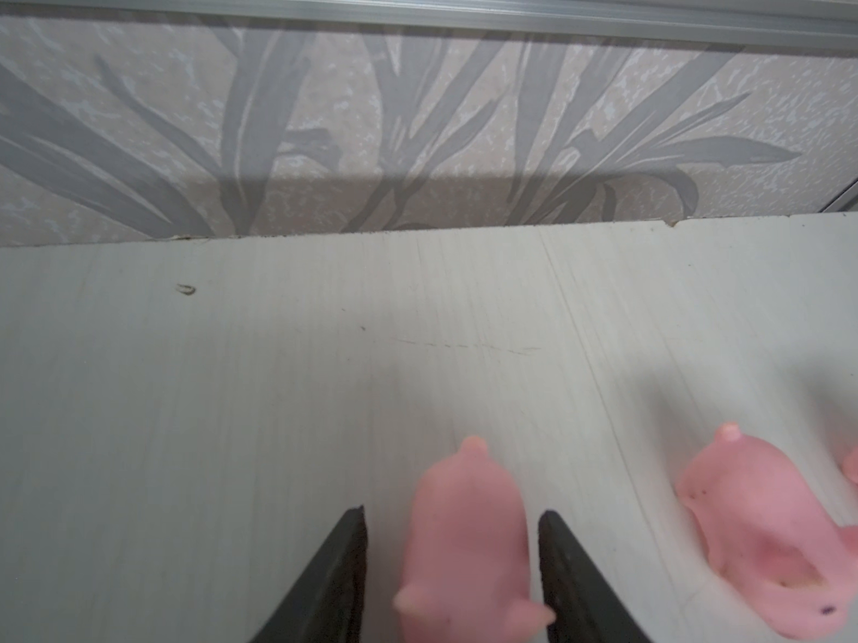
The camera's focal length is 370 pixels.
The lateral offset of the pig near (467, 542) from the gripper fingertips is 3 millimeters right.
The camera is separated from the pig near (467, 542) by 80 millimeters.
